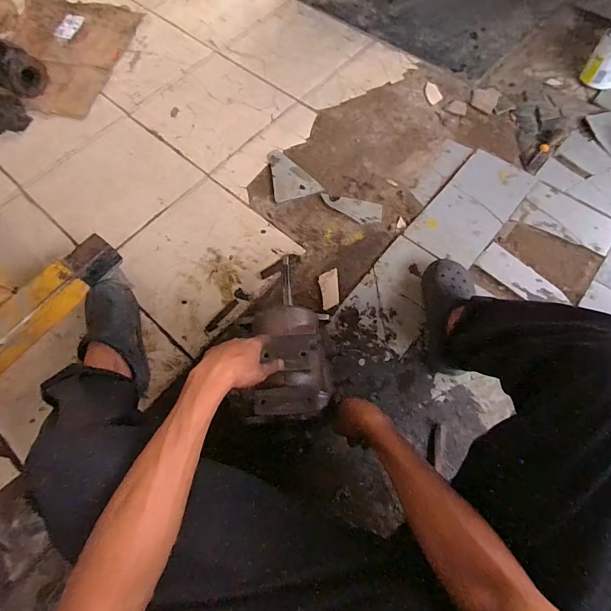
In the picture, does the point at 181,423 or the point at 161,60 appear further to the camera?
the point at 161,60

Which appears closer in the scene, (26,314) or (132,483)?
(132,483)

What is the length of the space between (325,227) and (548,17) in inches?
46.68

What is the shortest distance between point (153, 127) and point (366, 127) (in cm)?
67.2

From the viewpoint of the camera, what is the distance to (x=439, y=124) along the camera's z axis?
1.131 meters

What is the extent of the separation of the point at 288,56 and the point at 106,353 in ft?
3.805

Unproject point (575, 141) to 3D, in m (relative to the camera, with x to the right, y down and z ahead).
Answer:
(0.775, -0.472, 1.066)

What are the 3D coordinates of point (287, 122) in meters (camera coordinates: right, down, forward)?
(-0.055, -0.574, 1.166)

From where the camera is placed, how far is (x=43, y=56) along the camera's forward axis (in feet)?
4.291

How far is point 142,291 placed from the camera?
100.7cm

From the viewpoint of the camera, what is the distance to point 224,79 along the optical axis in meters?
1.243

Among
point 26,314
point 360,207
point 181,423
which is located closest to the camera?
point 181,423

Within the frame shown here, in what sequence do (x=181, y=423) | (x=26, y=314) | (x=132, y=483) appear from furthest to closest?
(x=26, y=314), (x=181, y=423), (x=132, y=483)

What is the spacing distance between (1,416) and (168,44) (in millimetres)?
1322

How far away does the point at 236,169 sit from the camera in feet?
3.602

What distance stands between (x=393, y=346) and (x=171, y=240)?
0.649 meters

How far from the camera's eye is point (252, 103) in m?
1.198

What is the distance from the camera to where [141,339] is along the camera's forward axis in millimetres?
885

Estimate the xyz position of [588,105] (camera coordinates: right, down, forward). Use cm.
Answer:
(90.2, -64.0, 118.3)

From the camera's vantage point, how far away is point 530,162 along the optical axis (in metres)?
1.073

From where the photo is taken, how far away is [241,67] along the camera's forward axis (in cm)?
127.8

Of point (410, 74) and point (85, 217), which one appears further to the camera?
point (410, 74)

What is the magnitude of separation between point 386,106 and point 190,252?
77.6cm
